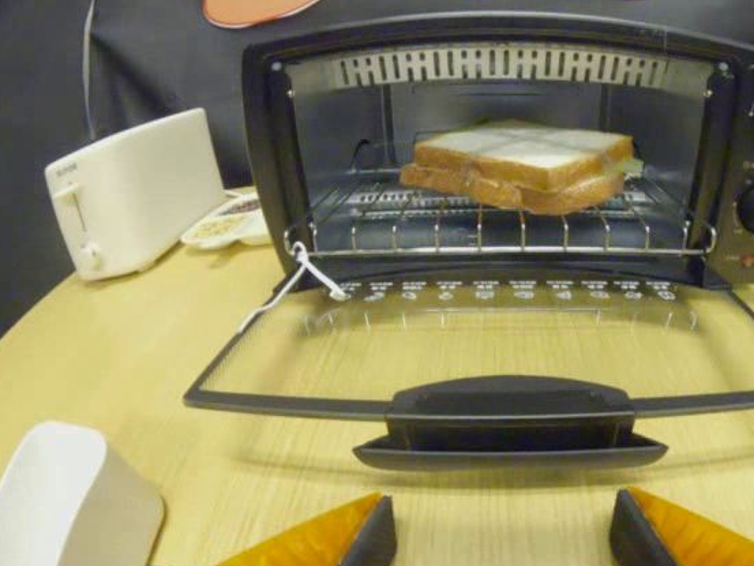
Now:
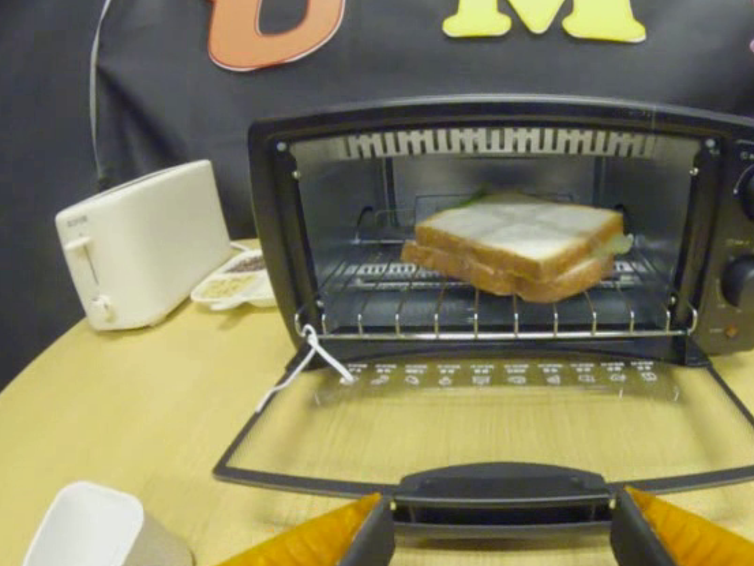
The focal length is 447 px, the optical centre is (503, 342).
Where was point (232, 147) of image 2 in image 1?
[227, 100]
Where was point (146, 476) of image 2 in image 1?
[123, 420]
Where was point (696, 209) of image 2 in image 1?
[710, 129]
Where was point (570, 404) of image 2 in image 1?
[579, 329]
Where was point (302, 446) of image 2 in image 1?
[288, 369]
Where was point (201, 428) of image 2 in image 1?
[183, 365]
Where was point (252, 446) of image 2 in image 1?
[232, 368]
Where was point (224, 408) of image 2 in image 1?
[208, 342]
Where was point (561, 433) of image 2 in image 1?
[571, 356]
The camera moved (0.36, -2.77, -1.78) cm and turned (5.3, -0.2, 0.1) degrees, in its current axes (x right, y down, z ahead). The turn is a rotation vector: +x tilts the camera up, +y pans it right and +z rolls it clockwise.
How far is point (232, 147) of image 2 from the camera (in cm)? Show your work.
Match in image 1: (227, 100)
Lens distortion: too large to triangulate
Estimated depth ~ 58.9 cm
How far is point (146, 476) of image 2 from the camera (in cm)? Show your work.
Match in image 1: (123, 420)
Lens distortion: too large to triangulate
Estimated depth ~ 19.2 cm
